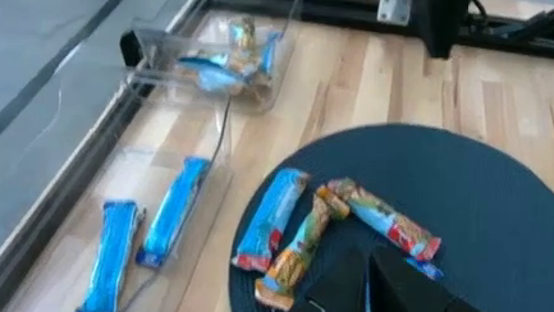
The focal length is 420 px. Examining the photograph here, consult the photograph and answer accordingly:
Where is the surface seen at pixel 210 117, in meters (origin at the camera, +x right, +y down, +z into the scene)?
(-0.083, -0.049, 0.548)

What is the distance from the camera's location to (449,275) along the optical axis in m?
0.38

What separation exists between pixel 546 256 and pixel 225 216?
336 millimetres

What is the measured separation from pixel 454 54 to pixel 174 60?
0.41 meters

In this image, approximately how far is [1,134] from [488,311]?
1961mm

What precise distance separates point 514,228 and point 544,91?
263mm

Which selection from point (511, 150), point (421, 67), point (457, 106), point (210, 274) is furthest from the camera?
point (421, 67)

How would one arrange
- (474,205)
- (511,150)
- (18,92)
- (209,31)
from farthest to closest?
1. (18,92)
2. (209,31)
3. (511,150)
4. (474,205)

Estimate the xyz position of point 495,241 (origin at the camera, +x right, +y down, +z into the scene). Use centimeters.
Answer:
(22.8, 8.8, 40.3)

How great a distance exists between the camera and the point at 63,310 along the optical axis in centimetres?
38.4

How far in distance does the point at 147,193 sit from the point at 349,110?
0.27 metres

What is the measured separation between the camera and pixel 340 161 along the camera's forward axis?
1.590 feet

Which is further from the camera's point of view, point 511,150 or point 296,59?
point 296,59

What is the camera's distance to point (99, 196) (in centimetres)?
47.0

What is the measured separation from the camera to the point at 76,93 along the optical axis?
569 millimetres

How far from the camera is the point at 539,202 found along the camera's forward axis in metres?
0.43

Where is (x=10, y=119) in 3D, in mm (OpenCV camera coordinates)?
(-1095, -145, 1875)

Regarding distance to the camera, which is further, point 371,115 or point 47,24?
point 47,24

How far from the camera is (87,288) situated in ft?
1.30

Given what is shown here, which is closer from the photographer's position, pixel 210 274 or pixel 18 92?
pixel 210 274

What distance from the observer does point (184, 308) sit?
1.241 ft

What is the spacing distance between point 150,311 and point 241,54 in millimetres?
345

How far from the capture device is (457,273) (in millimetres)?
382
